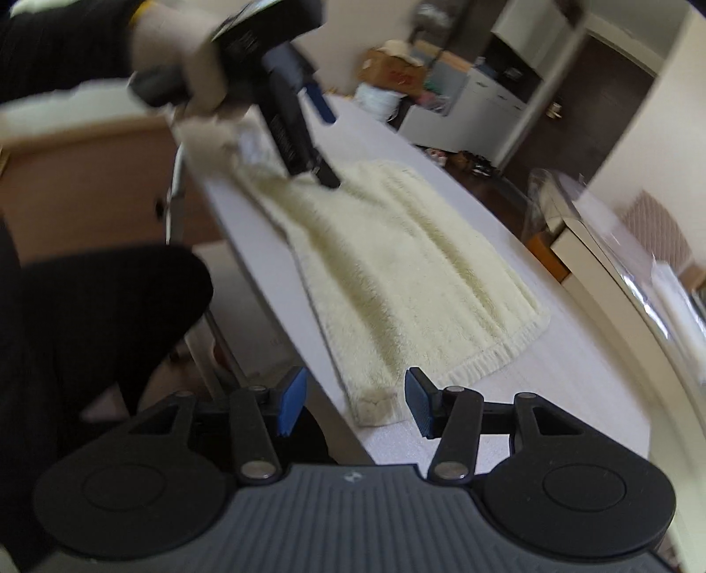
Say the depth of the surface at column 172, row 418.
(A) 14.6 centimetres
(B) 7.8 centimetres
B
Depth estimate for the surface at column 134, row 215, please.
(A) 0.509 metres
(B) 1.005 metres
B
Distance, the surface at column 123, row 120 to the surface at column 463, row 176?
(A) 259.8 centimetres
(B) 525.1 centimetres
A
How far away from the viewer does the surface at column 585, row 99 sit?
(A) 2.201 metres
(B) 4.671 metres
A
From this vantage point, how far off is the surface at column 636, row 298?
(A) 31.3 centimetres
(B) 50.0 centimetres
A
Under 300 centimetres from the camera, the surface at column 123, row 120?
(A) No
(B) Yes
B
